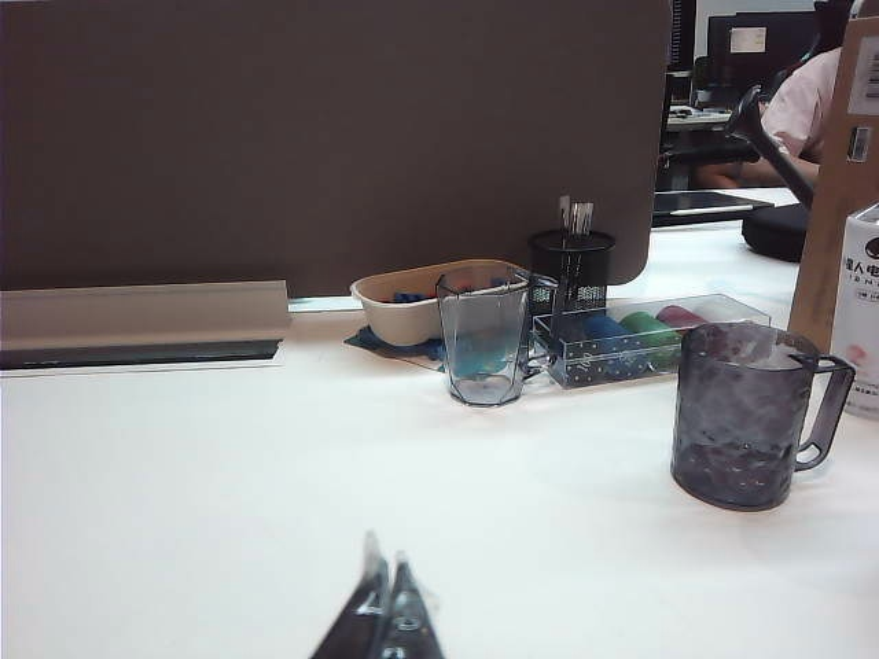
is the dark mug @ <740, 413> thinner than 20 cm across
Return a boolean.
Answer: true
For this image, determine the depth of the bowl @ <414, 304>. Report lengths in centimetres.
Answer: Close to 58 cm.
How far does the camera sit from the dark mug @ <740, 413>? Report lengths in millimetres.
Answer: The depth is 369 mm.
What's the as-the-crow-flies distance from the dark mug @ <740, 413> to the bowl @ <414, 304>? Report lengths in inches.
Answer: It comes to 12 in.
